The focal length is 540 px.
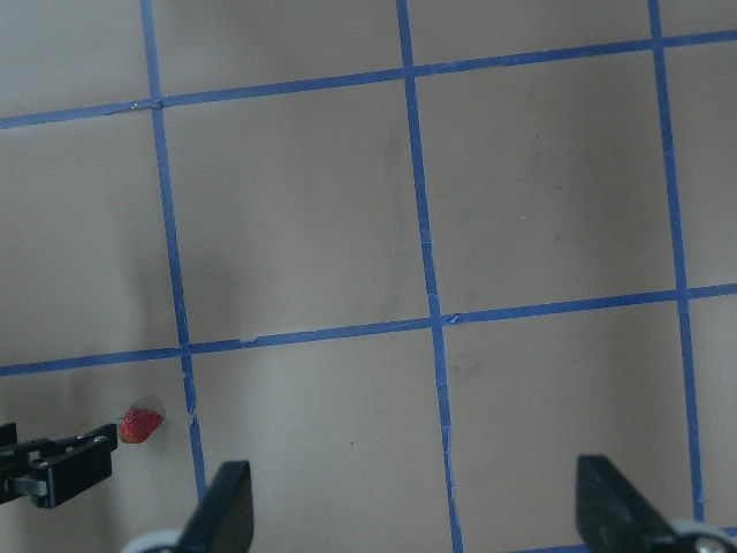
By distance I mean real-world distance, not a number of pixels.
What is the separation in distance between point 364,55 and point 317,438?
0.368 meters

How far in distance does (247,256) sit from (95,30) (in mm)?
257

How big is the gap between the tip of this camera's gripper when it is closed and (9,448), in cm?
31.5

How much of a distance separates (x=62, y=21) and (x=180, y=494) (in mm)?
468

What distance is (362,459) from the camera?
1.706 ft

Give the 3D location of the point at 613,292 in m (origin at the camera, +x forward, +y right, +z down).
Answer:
(0.511, 0.232, 0.013)

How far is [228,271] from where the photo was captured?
51.3 cm

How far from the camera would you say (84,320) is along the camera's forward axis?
0.516 m

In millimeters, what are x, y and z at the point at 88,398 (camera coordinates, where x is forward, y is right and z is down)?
(519, -274, 116)

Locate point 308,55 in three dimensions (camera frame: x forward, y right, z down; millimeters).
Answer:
(504, -59, -210)

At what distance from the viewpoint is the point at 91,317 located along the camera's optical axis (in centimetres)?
51.6

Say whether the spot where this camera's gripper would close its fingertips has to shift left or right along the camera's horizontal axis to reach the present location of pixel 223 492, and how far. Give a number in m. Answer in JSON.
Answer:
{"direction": "left", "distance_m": 0.047}

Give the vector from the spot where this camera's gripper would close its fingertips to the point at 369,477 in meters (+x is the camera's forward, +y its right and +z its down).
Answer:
(0.360, -0.013, 0.136)

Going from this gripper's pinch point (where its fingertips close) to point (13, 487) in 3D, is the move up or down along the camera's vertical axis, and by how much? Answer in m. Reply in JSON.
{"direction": "down", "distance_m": 0.072}

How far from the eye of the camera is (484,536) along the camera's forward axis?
0.522 metres

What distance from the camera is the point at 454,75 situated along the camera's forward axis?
19.81 inches

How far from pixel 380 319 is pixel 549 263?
0.170 metres

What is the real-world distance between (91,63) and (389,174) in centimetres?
30.2

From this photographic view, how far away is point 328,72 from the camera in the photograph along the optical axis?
19.85 inches

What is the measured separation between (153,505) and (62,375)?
6.10 inches

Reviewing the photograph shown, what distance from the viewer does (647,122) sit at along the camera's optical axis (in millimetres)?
503

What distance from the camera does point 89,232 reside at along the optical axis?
51.3 centimetres
